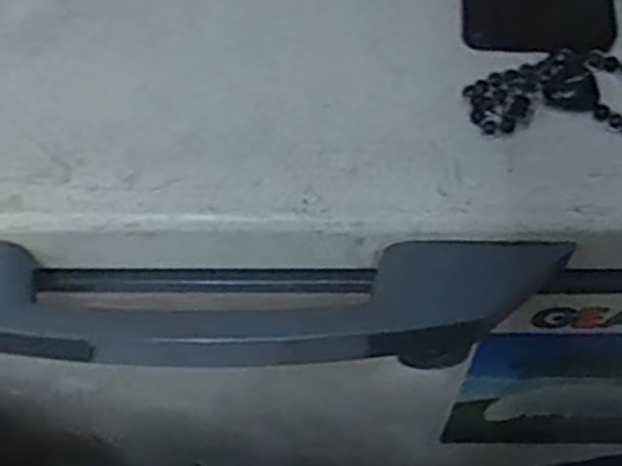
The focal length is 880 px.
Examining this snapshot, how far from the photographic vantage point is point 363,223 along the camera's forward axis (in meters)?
0.415

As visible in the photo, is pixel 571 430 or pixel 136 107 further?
pixel 571 430

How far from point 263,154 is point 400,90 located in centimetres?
8.2

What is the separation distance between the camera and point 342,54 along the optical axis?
46.6 cm

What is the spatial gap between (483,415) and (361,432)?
0.101 meters

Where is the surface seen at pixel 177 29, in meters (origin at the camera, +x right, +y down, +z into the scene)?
(-0.071, -0.108, 0.467)

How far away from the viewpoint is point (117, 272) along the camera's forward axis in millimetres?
449

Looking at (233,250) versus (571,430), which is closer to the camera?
(233,250)

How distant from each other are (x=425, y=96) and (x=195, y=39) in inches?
4.94

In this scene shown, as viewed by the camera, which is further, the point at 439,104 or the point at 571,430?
the point at 571,430

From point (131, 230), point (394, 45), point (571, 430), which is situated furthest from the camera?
point (571, 430)

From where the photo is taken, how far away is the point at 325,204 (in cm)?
41.5

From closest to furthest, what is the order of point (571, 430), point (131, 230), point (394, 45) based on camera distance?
point (131, 230) → point (394, 45) → point (571, 430)

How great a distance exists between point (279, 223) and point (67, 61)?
145 millimetres

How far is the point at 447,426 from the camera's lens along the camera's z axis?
66.4 cm

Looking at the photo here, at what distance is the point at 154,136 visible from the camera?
1.400 feet

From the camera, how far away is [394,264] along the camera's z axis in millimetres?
444

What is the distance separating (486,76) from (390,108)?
5.1 cm

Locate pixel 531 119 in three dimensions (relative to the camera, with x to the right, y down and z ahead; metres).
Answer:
(0.108, -0.056, 0.432)

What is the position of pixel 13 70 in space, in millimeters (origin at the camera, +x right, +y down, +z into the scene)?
(-153, -84, 449)

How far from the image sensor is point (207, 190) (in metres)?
0.415

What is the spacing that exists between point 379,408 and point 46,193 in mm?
323

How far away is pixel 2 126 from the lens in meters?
0.432
